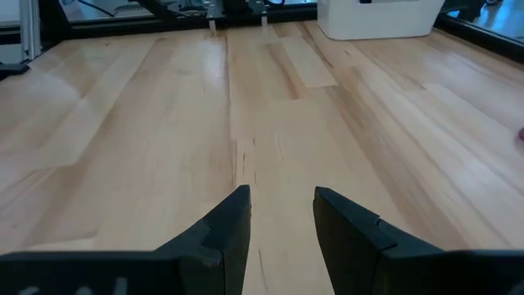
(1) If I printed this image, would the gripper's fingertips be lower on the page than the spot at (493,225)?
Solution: no
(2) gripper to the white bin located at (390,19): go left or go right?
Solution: right
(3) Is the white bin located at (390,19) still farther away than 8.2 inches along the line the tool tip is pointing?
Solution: yes
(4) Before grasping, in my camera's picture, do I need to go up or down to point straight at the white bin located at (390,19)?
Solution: up
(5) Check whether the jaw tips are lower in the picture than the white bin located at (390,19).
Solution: yes
